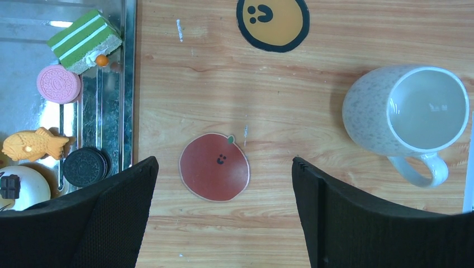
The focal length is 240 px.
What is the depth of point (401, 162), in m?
0.269
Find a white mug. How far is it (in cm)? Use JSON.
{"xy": [405, 106], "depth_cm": 27.9}
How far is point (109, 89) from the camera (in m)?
0.281
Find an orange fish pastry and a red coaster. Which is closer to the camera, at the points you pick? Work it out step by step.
Orange fish pastry: pixel (28, 144), depth ≈ 26.4 cm
Red coaster: pixel (214, 168), depth ≈ 29.4 cm
Compare the depths: 26.4 < 29.4
Answer: orange fish pastry
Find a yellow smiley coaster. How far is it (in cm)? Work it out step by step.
Pixel: (272, 19)
Opposite edges: (238, 26), (309, 26)
Apparent size = 309 − 238 = 71 px
Actual size ≈ 8.6 cm
Distance from the camera = focal length × actual size ÷ apparent size = 240 × 8.6 ÷ 71 = 29.1 cm
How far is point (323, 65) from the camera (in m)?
0.293
